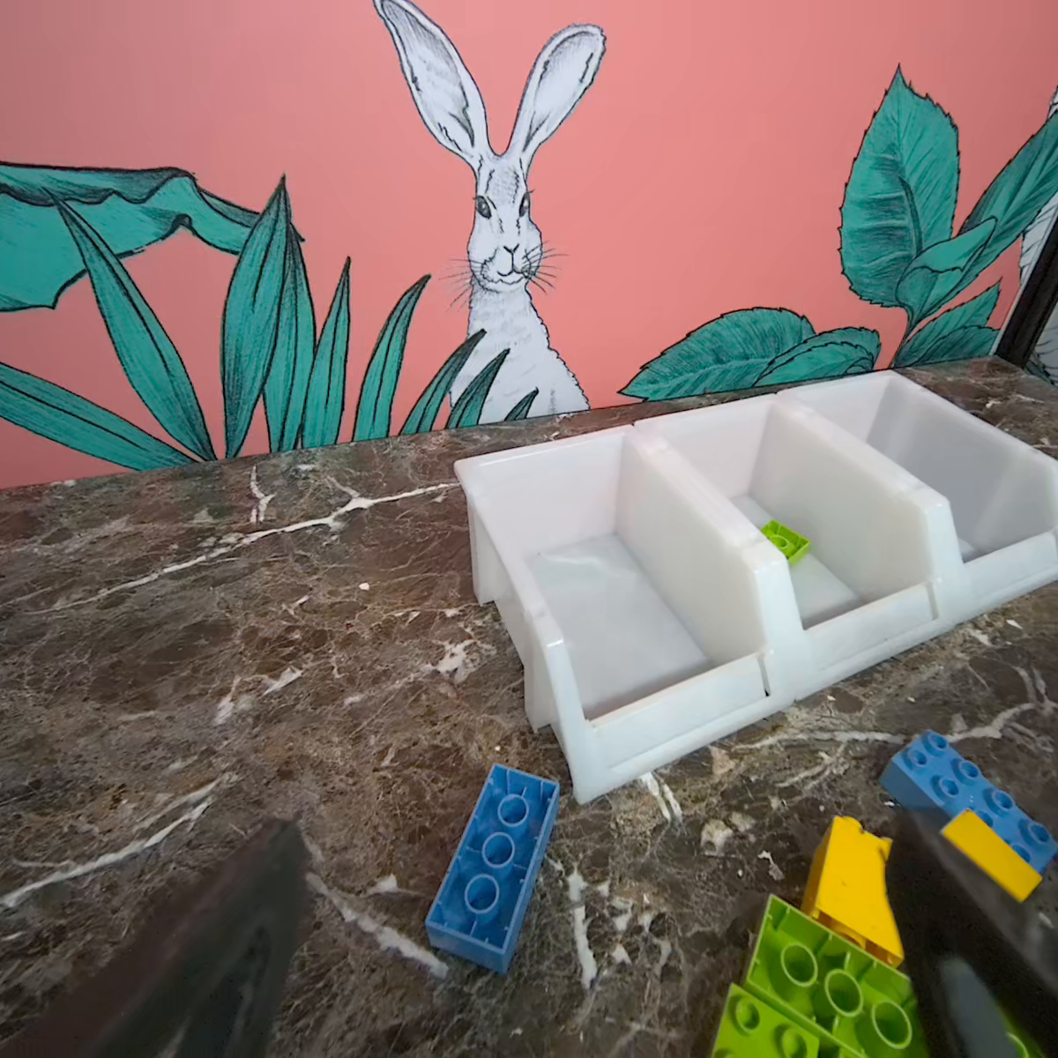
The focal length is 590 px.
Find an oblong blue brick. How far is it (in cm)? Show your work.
Pixel: (493, 871)
Opposite edges: (456, 853), (536, 880)
Size in pixels = √((536 - 456)² + (880 - 853)²) = 84 px
True size ≈ 3.5 cm
Distance from the camera = focal length × true size / size in pixels = 590 × 3.5 / 84 = 24.6 cm
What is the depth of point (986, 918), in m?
0.072
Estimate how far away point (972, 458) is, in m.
0.427
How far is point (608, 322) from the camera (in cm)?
57.3
